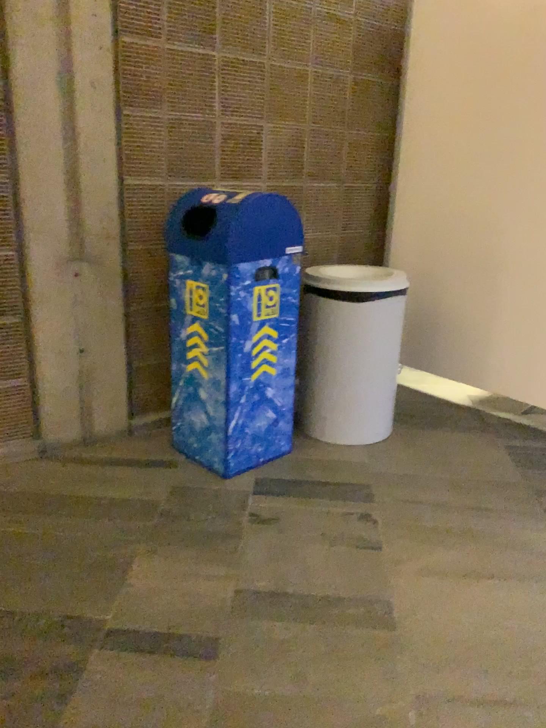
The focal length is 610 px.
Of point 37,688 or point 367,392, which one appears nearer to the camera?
point 37,688

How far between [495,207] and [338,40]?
108 centimetres

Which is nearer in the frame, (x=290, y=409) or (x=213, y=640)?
(x=213, y=640)

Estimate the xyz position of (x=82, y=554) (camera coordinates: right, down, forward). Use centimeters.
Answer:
(-58, 61, 185)

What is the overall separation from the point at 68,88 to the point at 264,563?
175 cm

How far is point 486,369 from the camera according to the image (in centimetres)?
293

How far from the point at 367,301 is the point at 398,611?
123 cm

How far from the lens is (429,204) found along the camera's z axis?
3041mm

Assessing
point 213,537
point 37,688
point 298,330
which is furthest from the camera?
point 298,330

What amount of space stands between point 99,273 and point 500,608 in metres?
1.81

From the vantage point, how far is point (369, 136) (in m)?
3.13

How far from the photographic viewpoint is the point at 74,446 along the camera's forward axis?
8.25ft

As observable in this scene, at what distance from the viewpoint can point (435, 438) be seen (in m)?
2.80

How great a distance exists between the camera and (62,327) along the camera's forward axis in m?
2.36

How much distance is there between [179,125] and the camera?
245 centimetres

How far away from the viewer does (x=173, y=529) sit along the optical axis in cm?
201

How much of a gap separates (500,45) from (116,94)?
5.40ft

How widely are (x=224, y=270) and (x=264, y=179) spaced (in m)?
0.87

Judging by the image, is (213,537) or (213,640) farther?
(213,537)

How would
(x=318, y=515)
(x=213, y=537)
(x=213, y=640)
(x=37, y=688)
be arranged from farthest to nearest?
1. (x=318, y=515)
2. (x=213, y=537)
3. (x=213, y=640)
4. (x=37, y=688)

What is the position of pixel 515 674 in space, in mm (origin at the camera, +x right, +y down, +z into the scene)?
(596, 781, 1490)

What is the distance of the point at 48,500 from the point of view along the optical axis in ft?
7.02

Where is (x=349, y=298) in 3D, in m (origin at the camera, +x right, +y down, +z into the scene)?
(0.32, -0.24, 2.51)
